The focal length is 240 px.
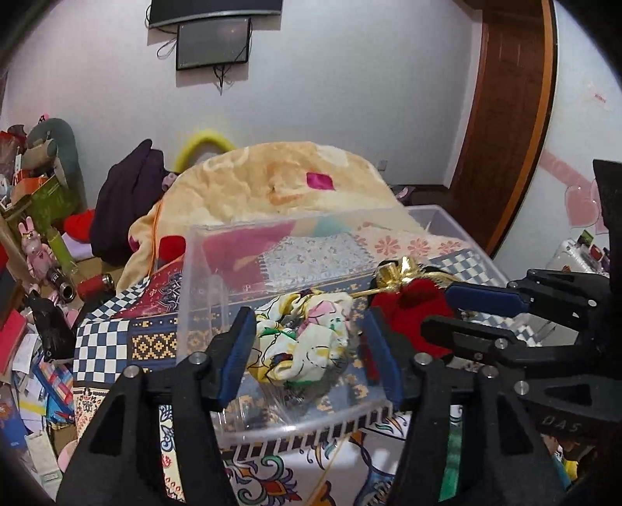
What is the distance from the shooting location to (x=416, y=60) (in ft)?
3.954

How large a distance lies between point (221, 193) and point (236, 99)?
0.887 metres

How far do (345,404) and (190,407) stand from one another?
14.1cm

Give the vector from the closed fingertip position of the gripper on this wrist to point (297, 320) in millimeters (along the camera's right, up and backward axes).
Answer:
(-8, -9, -18)

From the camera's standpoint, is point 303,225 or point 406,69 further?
point 406,69

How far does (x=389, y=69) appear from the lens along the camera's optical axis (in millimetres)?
1228

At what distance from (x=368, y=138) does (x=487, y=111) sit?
1.176m

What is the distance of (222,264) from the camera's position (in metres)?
0.213

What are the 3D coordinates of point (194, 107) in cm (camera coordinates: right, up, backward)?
(-66.0, 81.6, -105.4)

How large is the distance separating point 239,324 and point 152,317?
0.160 meters

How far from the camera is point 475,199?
176.7cm

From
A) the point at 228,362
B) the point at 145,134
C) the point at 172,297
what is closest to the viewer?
the point at 228,362

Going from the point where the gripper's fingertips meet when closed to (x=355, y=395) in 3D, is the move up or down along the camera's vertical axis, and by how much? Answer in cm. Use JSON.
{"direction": "down", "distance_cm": 7.7}

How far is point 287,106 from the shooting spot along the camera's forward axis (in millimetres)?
1242

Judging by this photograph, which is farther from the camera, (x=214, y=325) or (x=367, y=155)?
(x=367, y=155)

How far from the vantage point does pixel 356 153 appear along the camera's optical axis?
1612 mm

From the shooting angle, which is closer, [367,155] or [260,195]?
[260,195]

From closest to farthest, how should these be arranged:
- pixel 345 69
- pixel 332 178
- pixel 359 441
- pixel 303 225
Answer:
pixel 359 441 → pixel 303 225 → pixel 332 178 → pixel 345 69

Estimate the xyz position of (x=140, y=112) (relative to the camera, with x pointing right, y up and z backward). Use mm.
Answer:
(-975, 793, -923)

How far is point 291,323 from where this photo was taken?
15.0cm

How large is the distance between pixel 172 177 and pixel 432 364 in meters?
0.871

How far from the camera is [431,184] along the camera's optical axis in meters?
2.077

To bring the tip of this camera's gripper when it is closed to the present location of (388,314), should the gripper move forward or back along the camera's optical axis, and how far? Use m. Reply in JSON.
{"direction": "forward", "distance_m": 0.032}

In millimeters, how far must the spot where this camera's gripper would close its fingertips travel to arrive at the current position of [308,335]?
13

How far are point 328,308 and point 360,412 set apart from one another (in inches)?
2.63

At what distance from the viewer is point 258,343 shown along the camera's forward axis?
12.9 cm

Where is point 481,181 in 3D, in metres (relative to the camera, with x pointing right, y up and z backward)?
(1.500, 0.620, -1.648)
